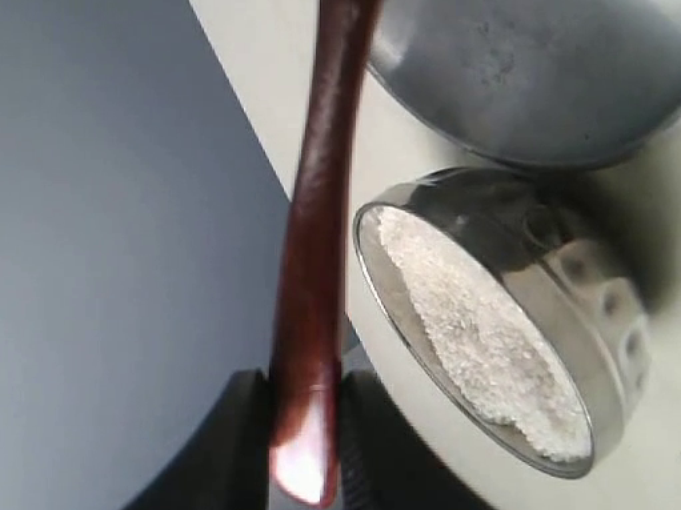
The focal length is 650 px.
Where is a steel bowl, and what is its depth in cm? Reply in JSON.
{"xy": [516, 224], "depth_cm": 22.9}
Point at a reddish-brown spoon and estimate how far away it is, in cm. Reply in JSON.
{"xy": [308, 316], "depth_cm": 11.3}
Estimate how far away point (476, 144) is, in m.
0.27
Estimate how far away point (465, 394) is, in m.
0.32
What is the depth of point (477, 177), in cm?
25.3
